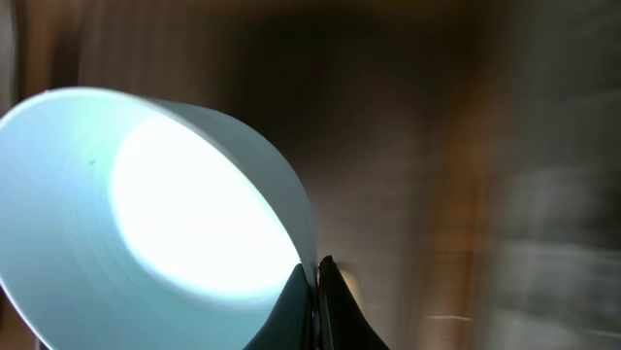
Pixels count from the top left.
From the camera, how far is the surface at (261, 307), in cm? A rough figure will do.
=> The surface at (261, 307) sits about 14 centimetres away.
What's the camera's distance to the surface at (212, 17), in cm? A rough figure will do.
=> Somewhere near 23 centimetres.
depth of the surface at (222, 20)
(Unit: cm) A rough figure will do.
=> Its depth is about 22 centimetres.
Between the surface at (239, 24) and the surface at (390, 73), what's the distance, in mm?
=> It comes to 112 millimetres.
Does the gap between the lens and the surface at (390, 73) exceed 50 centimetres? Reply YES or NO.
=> NO
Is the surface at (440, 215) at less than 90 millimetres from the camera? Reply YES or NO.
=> NO
